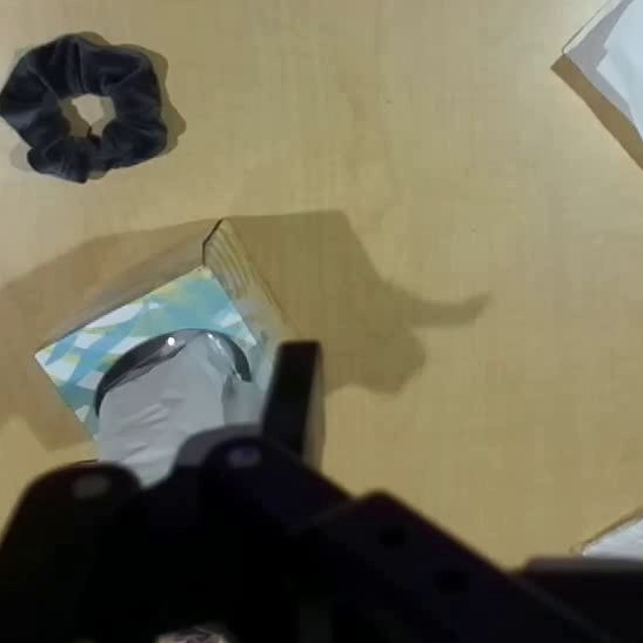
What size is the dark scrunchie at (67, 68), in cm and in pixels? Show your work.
True span ≈ 9.7 cm
Edges: (15, 129), (157, 80)
Span in the image = √((157 − 15)² + (129 − 80)²) = 150 px
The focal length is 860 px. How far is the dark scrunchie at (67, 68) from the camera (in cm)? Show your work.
Depth = focal length × true span ÷ span in the image = 860 × 9.7 ÷ 150 = 55.6 cm
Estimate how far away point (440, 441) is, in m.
0.667
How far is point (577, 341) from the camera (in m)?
0.655
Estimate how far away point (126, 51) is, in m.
0.549
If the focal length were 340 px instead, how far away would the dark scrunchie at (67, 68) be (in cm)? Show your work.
Depth = focal length × true span ÷ span in the image = 340 × 9.7 ÷ 150 = 22.0 cm
